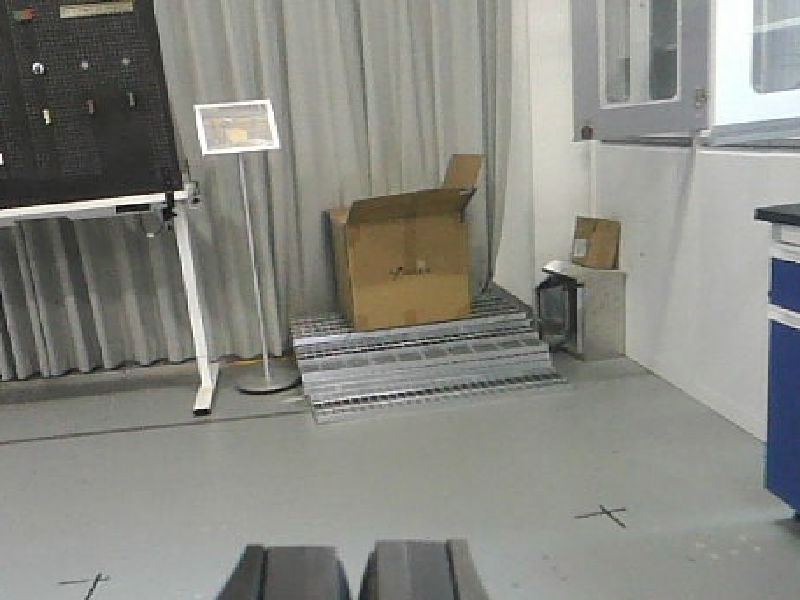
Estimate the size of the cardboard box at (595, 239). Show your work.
Physical span ≈ 19.9 cm
Endpoints: (593, 268), (598, 219)
Apparent span = √((598 - 593)² + (268 - 219)²) = 49 px
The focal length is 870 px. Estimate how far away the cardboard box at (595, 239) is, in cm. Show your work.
Distance = focal length · physical span / apparent span = 870 · 19.9 / 49 = 353.3 cm
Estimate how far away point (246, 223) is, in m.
3.652
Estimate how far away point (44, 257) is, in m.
3.853
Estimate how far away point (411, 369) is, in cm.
334.3
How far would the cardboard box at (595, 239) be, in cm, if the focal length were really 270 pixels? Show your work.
Distance = focal length · physical span / apparent span = 270 · 19.9 / 49 = 109.7 cm
